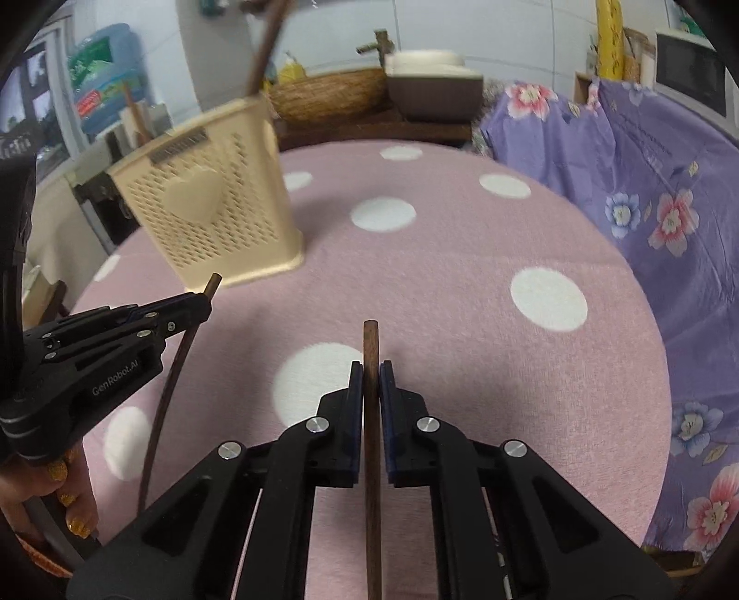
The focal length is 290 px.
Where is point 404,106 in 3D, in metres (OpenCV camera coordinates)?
(0.078, -0.441, 0.546)

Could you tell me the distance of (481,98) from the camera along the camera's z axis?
49.8 centimetres

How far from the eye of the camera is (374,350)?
130mm

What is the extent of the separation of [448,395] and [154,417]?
0.715 feet

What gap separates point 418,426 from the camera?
0.244 ft

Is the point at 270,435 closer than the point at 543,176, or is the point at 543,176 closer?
the point at 270,435

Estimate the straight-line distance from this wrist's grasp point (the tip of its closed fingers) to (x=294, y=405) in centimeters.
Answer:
6.6

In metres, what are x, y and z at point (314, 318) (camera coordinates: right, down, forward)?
(-0.042, 0.016, 0.209)

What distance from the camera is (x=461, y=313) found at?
0.20 m

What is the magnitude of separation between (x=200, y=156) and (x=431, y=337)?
0.21m

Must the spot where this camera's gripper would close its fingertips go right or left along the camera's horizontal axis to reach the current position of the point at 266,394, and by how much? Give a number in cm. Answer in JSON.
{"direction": "left", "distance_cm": 6.9}

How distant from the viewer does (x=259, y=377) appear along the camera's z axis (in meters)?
0.18

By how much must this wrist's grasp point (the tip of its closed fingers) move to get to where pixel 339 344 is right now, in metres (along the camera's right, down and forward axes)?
(-0.022, -0.005, 0.063)

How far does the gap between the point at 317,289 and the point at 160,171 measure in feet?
0.53

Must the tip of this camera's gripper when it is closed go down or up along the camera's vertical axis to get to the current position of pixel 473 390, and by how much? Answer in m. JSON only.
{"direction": "down", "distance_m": 0.019}

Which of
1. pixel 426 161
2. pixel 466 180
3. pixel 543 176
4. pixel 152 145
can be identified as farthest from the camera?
pixel 543 176

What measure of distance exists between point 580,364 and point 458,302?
104mm

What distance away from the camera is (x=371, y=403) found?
115 mm

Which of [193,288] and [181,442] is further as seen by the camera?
[193,288]

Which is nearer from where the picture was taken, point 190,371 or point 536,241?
point 190,371

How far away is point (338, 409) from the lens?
8.7 centimetres

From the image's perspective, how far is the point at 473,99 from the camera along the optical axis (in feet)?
1.61

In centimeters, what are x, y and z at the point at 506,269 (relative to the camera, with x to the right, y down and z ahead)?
(11.5, -2.4, 22.0)

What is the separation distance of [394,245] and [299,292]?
95mm

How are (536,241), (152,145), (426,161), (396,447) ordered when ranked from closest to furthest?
(396,447) → (152,145) → (536,241) → (426,161)

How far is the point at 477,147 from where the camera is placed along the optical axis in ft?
1.87

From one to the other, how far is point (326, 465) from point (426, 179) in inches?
13.94
